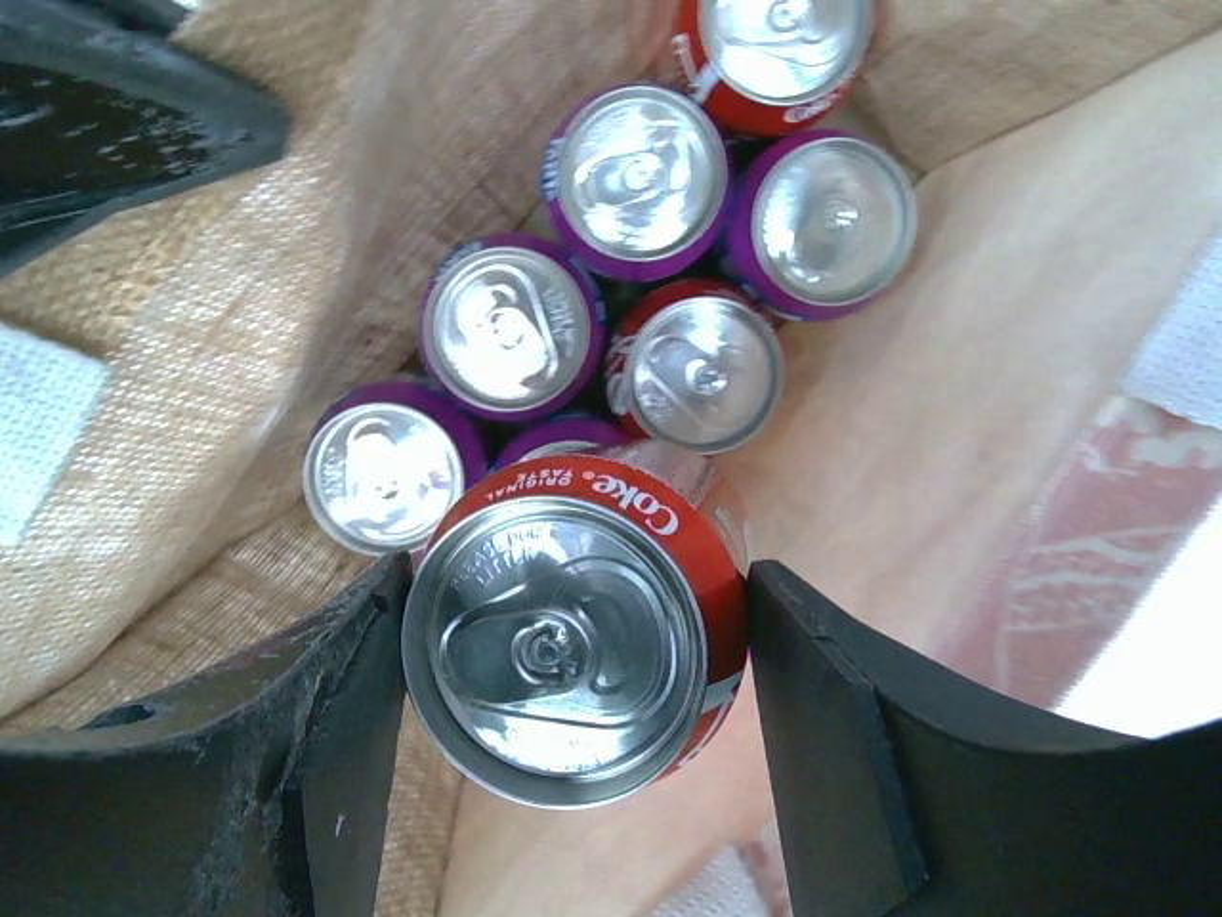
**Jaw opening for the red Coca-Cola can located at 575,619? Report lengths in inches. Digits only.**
2.3

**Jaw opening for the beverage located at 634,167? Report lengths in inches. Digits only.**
2.3

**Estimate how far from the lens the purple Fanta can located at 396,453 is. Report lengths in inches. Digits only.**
10.1

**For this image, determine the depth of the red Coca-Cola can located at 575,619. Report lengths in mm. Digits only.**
119

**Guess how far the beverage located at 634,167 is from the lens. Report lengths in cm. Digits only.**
23.7

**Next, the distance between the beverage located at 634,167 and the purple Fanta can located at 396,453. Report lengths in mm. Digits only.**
123

